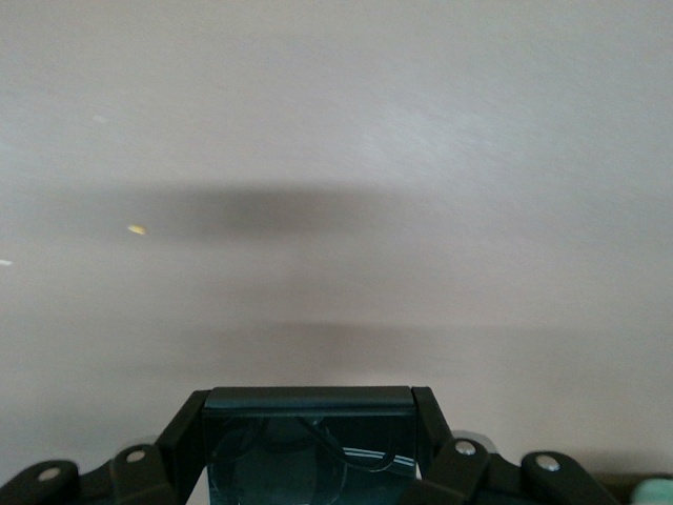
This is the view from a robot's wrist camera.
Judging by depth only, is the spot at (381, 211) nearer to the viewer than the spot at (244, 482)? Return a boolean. false
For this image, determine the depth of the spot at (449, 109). 20.5 cm
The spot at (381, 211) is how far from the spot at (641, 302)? 15.4 cm
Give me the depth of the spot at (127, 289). 23.0 cm
